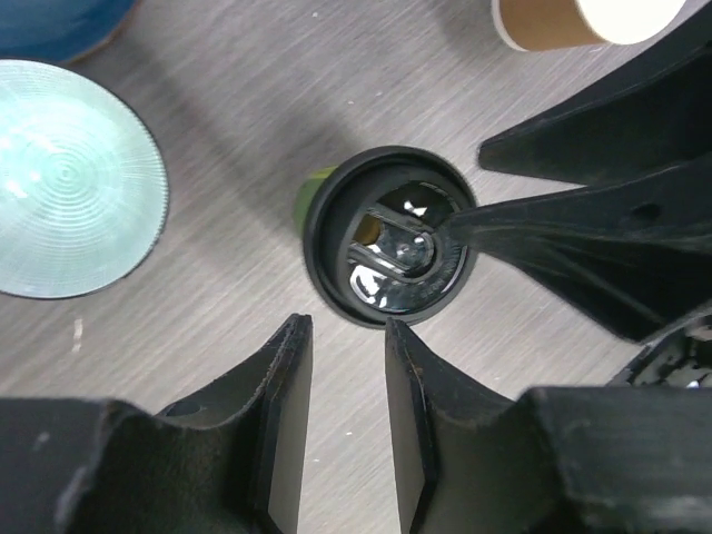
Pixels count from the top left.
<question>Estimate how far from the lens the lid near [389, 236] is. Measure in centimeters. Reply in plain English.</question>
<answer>The lid near [389, 236] appears at a camera distance of 19.8cm.</answer>
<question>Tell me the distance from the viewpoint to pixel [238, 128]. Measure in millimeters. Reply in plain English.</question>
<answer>The camera sees pixel [238, 128] at a depth of 280mm.</answer>
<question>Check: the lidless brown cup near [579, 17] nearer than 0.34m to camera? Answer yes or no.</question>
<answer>yes</answer>
